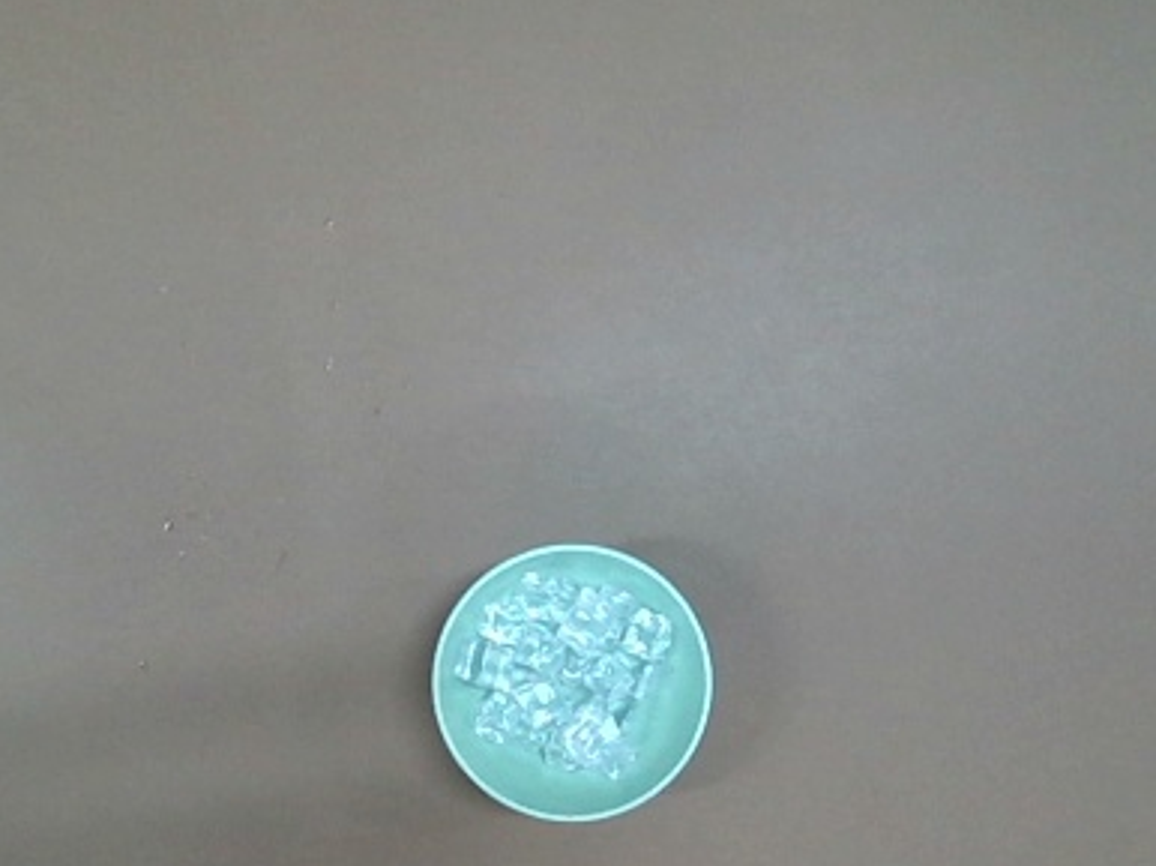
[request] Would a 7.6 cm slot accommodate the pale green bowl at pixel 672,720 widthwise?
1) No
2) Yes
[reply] 1
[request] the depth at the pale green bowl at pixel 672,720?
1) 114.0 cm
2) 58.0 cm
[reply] 2
